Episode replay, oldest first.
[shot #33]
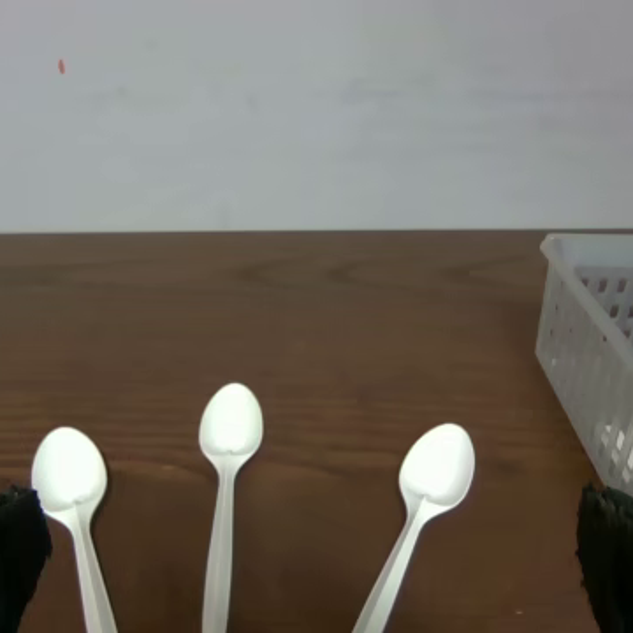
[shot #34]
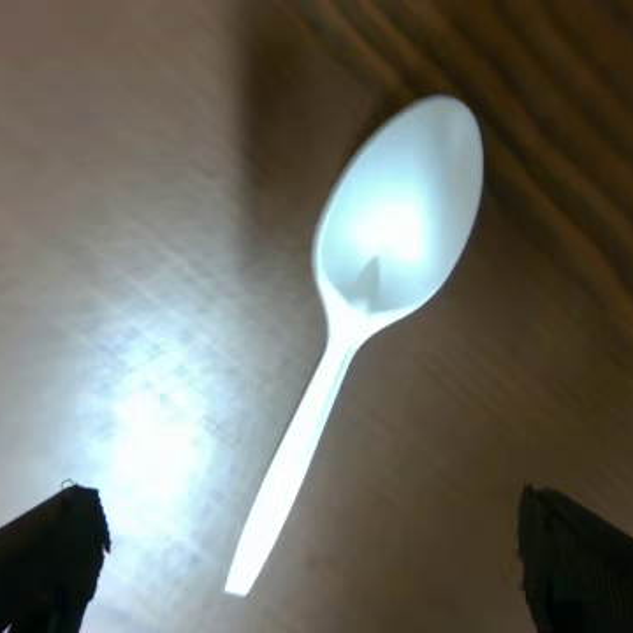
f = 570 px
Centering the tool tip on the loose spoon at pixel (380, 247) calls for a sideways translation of 2.1 centimeters right.
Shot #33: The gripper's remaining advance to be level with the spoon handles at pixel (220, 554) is 12.7 centimeters.
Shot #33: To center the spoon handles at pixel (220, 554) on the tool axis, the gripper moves 4.1 centimeters left and 15.2 centimeters down.
